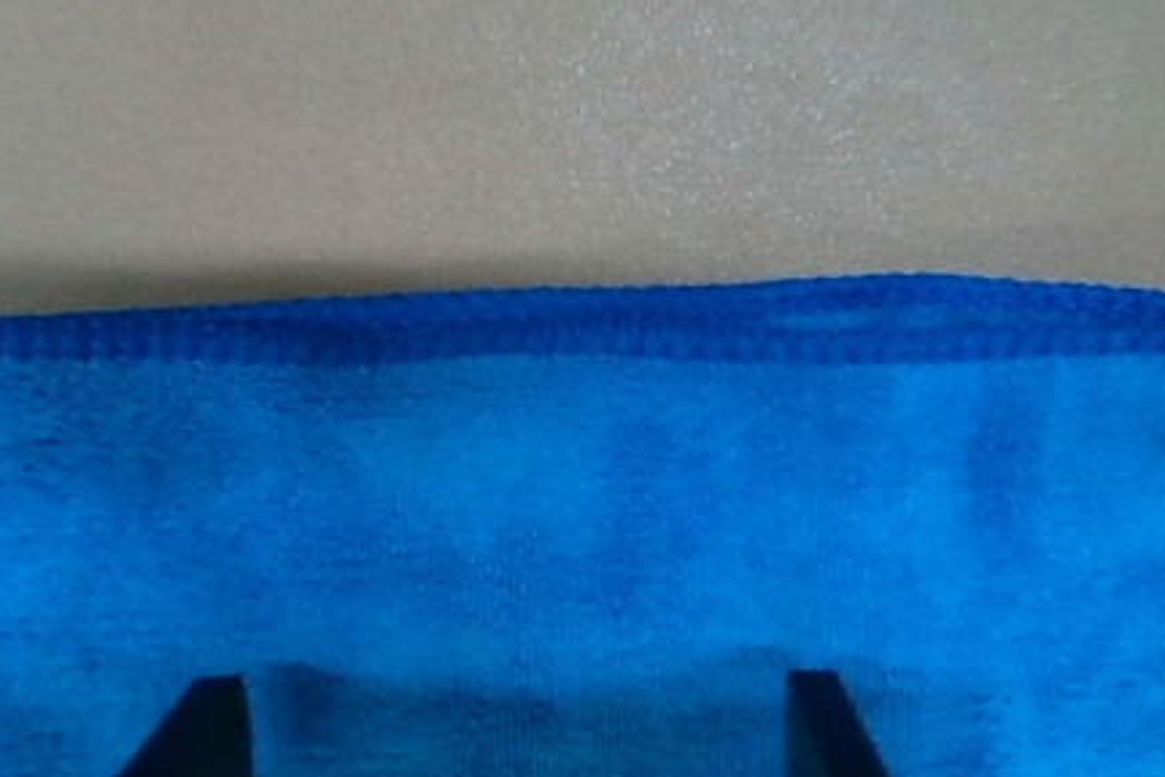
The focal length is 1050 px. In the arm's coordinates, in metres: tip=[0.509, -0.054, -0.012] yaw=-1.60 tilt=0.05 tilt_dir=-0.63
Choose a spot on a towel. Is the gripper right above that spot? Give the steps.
Towel: at (511, 549)
Going straight down, the gripper lands at: (518, 705)
Gap right in the image ≈ 0.000 m
Gap up in the image ≈ 0.029 m
Image right, in the arm's axes = (cos(yaw), sin(yaw)) = (cos(-1.60), sin(-1.60)) = (-0.029, -1.000)
Image up, in the arm's axes = (-sin(yaw), cos(yaw)) = (1.000, -0.029)
Move = gap right · image right + gap up · image up = 0.000 · (-0.029, -1.000) + 0.029 · (1.000, -0.029) = (0.029, -0.001) m
Goal = tip + move = (0.509, -0.054) + (0.029, -0.001) = (0.538, -0.055) m
Length of the move = √(0.029² + (-0.001)²) = 0.029 m
Lined up (within 0.02 m)? 0.029 ≥ 0.02, so no
